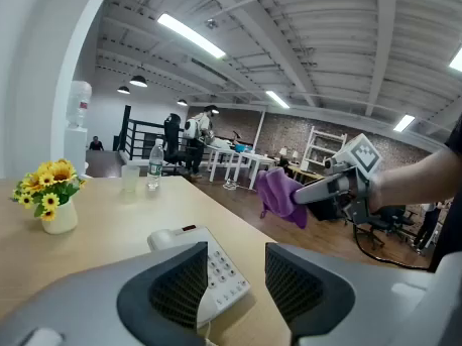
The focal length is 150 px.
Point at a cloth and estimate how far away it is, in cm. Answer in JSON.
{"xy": [282, 197], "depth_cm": 25.1}
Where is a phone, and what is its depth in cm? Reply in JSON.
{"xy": [211, 274], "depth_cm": 28.6}
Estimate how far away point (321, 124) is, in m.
4.493
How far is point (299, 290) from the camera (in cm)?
6.2
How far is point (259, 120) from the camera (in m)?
5.520
